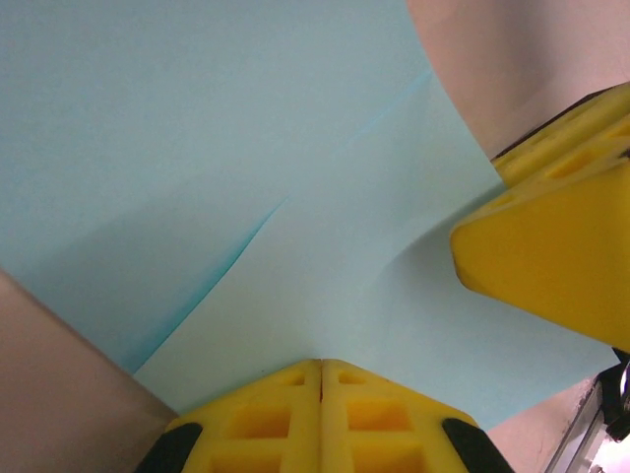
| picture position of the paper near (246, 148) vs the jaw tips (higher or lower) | higher |
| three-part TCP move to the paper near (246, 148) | 15 mm to the left, 55 mm up, 6 mm forward |
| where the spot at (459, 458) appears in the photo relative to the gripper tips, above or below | below |
